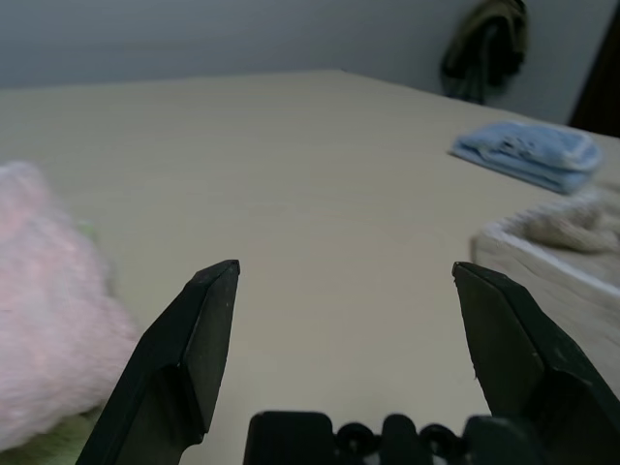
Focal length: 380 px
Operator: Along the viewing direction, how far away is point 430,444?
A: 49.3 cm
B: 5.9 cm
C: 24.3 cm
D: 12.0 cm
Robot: B
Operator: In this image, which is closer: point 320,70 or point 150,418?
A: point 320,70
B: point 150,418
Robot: B
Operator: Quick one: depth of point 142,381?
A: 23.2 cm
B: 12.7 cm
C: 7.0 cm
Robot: C
